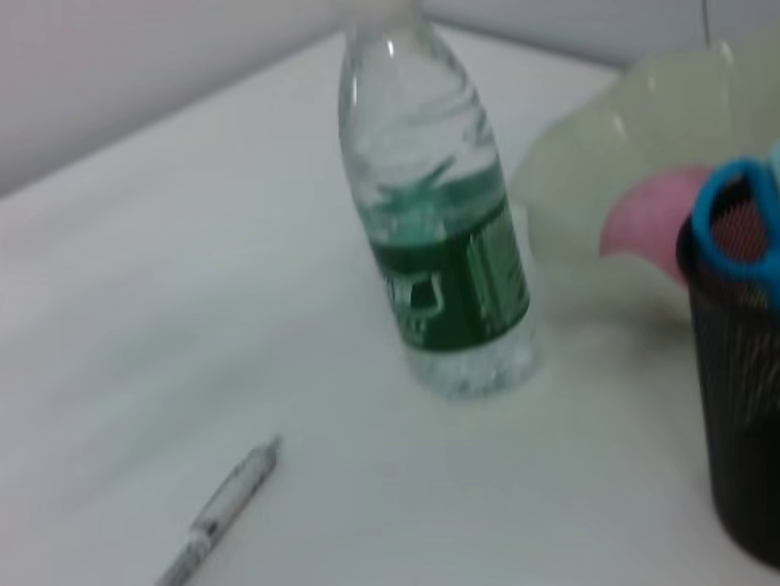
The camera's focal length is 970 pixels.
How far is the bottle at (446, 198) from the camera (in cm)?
38.4
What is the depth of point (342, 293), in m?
0.53
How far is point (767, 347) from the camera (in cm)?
26.4
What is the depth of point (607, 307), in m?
0.45
